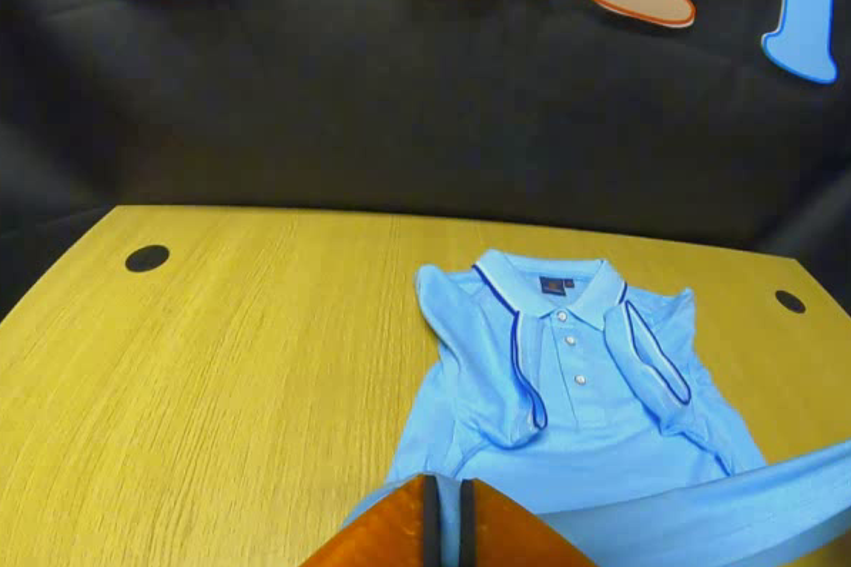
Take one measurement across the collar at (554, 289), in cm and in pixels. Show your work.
Real size ≈ 14.1 cm
Edge pixels: (487, 283), (625, 296)
Size in pixels = sqrt((625 - 487)^2 + (296 - 283)^2) = 139 px
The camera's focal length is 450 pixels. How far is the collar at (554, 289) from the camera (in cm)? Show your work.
Distance = focal length * real size / size in pixels = 450 * 14.1 / 139 = 45.6 cm
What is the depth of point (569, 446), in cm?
29.8
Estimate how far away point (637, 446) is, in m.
0.301
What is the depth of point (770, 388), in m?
0.364
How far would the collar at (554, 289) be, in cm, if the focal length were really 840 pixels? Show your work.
Distance = focal length * real size / size in pixels = 840 * 14.1 / 139 = 85.2 cm
